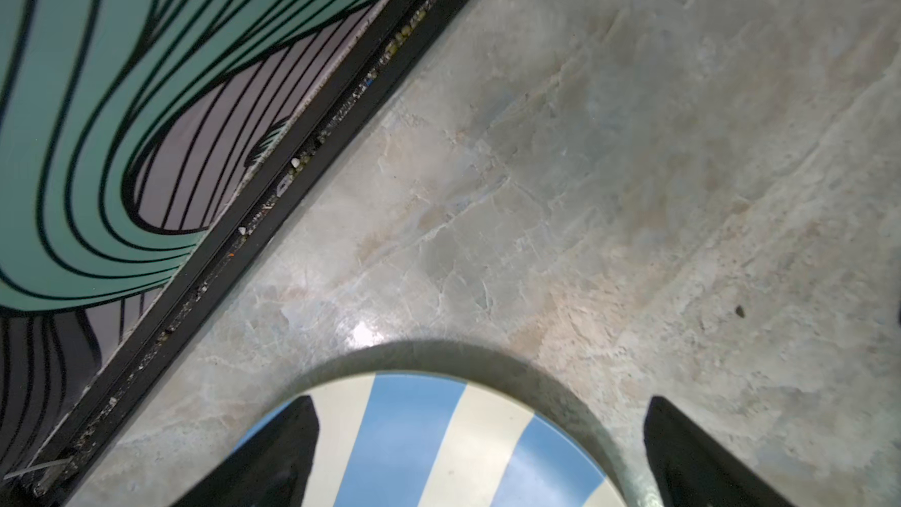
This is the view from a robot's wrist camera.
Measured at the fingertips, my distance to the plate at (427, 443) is seven centimetres.
